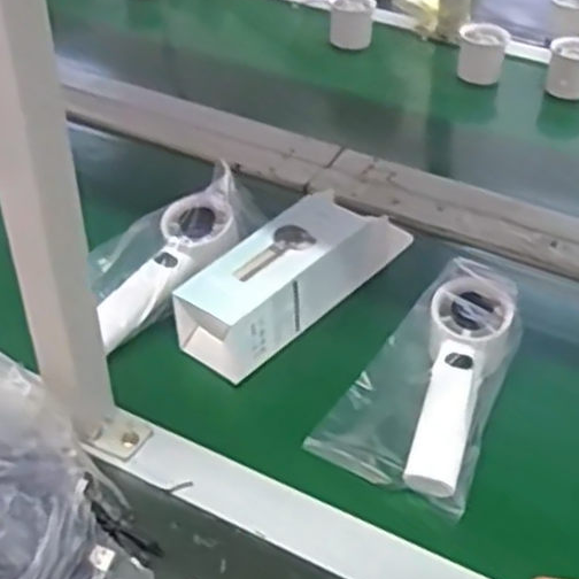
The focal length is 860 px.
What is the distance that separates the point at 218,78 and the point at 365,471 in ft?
3.570

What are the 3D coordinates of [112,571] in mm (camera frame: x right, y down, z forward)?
(-100, 159, 501)

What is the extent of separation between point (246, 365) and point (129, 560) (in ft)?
0.586

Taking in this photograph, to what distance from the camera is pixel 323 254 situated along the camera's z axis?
0.669m

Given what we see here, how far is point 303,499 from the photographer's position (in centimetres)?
57.7

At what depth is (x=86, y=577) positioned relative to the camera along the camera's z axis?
0.493 m

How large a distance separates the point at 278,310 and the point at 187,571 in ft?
0.680

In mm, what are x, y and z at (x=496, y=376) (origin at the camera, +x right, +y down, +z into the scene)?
(153, 64, 627)

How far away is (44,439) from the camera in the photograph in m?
0.553

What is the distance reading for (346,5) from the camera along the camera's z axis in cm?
107.9

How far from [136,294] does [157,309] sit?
0.025m

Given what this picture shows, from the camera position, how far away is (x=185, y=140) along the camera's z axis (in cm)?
89.4

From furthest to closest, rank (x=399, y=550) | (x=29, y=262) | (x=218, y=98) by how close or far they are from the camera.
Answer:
(x=218, y=98), (x=399, y=550), (x=29, y=262)

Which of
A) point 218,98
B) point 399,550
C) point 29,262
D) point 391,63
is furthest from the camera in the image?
point 218,98

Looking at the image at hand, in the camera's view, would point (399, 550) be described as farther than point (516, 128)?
No

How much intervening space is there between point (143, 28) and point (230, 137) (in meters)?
0.613

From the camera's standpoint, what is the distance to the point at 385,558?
1.776ft

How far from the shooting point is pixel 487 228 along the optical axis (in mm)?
785

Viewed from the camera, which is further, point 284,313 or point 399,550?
point 284,313

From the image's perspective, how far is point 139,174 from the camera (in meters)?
0.886

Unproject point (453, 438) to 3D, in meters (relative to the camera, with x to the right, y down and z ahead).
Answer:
(0.108, 0.098, 0.565)

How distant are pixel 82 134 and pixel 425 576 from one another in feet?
1.846

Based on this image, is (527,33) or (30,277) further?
(527,33)
